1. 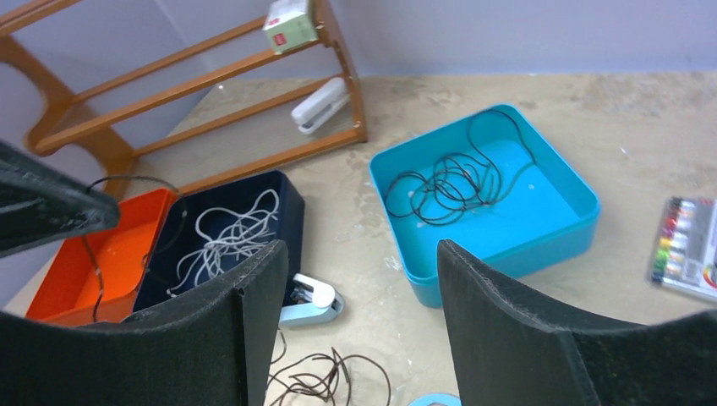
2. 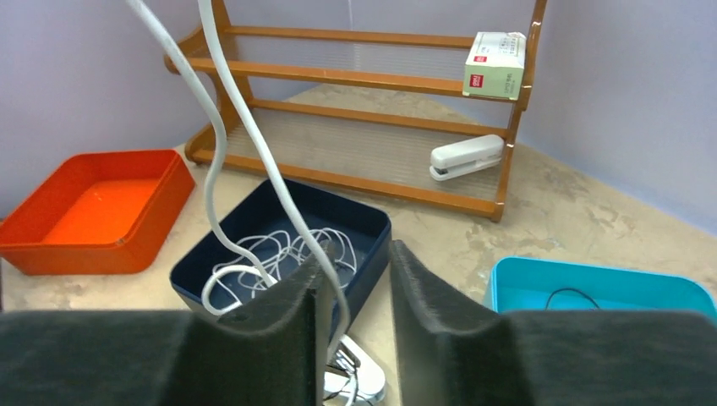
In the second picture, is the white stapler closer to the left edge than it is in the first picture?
no
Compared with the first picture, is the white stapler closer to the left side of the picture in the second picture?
no
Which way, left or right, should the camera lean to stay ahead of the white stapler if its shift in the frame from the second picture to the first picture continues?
left
